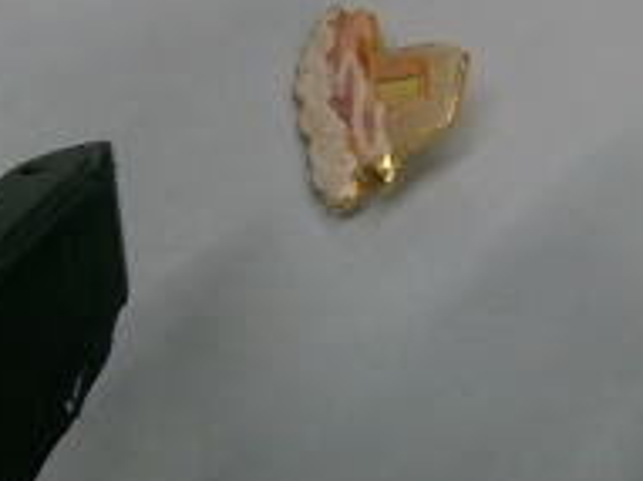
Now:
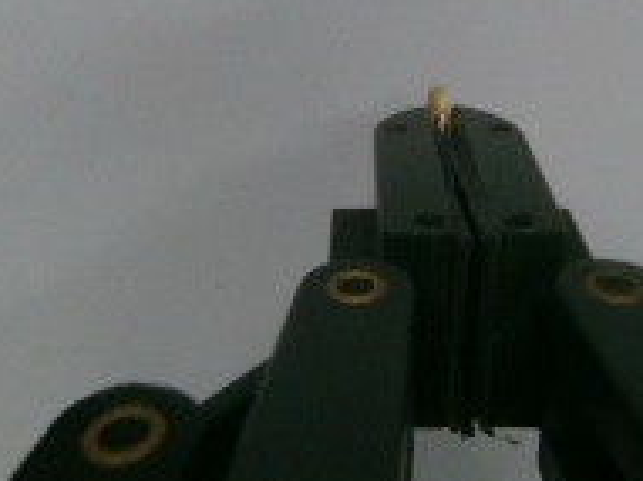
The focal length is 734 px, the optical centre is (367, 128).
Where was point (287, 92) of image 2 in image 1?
[125, 9]
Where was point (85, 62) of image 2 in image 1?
out of view
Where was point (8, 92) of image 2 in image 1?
out of view
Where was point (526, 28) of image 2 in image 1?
out of view
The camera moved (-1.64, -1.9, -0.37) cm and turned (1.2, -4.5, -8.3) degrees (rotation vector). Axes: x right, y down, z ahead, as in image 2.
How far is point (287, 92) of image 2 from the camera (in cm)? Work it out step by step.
In image 1: (125, 9)
Lens distortion: small
Without the rotation = (125, 9) rotated by (-1.2, 4.5, 8.3) degrees = (206, -2)
Shift in y = -2 − 92 = -94 px
Pixels from centre = -2 − 128 = -130 px
Depth = (focal length × move down − pixels from centre × move ahead) / shift = (734 × (-1.9) − (-130) × (-0.37)) / (-94) = (-1394.6 − 48.1) / (-94) = -1442.7 / (-94) = 15.3 cm
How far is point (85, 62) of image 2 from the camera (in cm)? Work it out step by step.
In image 1: out of view, so can't triangulate
Depth ≈ 15.7 cm
